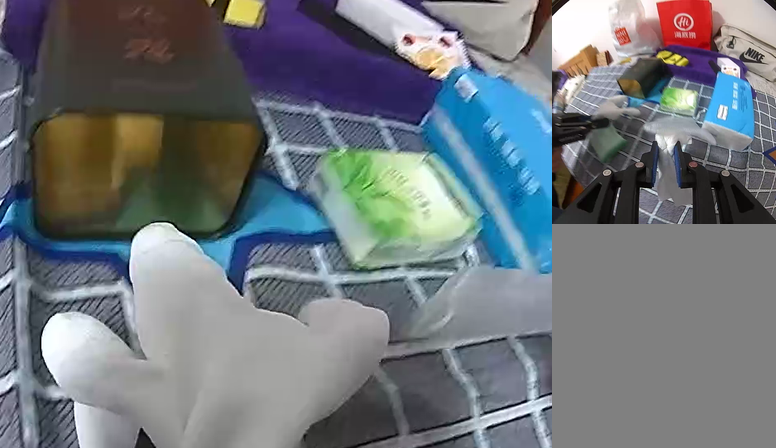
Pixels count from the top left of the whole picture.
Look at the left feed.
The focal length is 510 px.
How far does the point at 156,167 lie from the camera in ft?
0.56

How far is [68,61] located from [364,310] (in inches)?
5.03

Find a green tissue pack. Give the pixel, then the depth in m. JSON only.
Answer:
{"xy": [399, 213], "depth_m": 0.223}

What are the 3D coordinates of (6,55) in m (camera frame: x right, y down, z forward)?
(-0.142, -0.099, 0.240)

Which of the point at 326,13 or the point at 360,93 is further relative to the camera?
the point at 326,13

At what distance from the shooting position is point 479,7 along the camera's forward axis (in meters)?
0.51

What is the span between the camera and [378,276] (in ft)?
0.73

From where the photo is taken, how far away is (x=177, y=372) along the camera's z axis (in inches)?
3.96

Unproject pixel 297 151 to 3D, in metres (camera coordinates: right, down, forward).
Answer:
(0.012, -0.039, 0.267)

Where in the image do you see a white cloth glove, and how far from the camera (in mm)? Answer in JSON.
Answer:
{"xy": [208, 353], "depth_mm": 103}

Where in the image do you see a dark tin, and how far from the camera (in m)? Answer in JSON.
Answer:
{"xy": [142, 103], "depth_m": 0.155}

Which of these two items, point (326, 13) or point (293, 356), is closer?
point (293, 356)

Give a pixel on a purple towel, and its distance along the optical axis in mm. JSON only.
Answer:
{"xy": [317, 47], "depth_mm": 284}

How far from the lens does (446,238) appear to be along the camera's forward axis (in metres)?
0.23

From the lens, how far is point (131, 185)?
0.570 ft

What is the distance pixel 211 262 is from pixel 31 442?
0.07 m

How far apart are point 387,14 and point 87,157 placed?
324mm

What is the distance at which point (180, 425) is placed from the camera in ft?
0.31

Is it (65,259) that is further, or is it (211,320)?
(65,259)

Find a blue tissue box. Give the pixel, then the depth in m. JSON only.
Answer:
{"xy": [532, 171], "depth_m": 0.243}

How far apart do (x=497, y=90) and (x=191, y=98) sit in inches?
8.50

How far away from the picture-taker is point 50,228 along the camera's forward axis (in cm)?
17.7
